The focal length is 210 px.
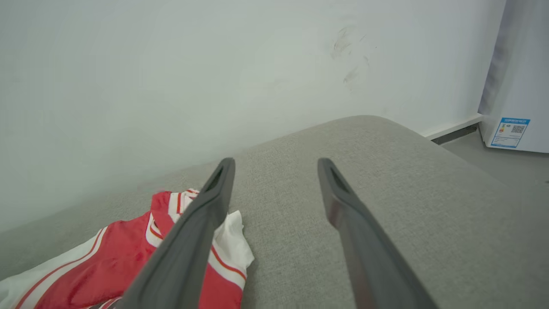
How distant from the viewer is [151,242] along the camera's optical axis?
245mm

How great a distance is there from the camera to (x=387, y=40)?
1.791 ft

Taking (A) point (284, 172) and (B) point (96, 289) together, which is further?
(A) point (284, 172)

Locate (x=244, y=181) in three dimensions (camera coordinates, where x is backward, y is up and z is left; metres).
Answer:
(-0.324, -0.045, 0.045)

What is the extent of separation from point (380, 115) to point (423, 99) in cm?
16.0

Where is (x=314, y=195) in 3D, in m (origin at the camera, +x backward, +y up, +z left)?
(-0.268, -0.055, -0.052)

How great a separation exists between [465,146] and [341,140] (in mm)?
692

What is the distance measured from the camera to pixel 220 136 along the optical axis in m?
0.571

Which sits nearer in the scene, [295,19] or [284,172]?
[284,172]

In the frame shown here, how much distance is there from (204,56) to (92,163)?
40.5 cm

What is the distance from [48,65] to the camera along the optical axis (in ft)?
1.350

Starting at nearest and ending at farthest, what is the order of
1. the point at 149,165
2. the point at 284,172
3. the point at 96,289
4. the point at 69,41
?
the point at 96,289 < the point at 284,172 < the point at 69,41 < the point at 149,165

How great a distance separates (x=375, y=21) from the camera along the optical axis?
0.516m

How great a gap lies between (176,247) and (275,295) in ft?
0.520

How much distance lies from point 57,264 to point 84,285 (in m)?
0.116

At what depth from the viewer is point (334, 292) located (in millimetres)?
176

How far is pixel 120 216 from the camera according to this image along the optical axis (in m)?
0.326

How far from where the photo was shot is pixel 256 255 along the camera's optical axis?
8.50 inches

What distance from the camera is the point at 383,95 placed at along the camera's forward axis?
62.4 centimetres

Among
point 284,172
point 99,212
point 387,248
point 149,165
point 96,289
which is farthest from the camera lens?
point 149,165

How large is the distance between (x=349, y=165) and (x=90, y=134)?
23.39 inches

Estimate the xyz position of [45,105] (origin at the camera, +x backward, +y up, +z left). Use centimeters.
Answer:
(-44.3, 10.6, 51.5)
